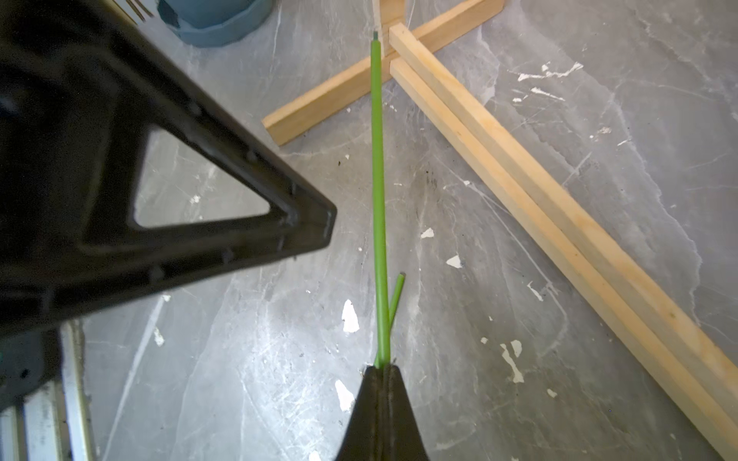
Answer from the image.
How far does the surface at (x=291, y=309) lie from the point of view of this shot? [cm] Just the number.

19.7

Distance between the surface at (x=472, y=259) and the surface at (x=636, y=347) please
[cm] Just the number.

10.5

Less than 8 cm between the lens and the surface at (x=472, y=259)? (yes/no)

no

